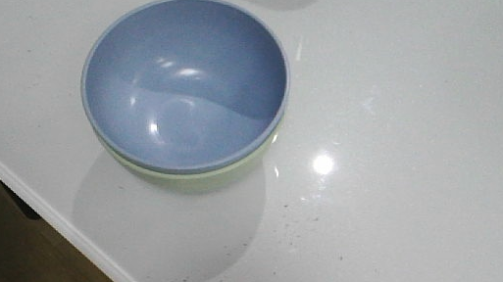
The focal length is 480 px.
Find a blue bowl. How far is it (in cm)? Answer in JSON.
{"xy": [185, 78], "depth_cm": 36.8}
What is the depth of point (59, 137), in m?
0.381
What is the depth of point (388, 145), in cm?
36.7
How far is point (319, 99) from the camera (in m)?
0.390
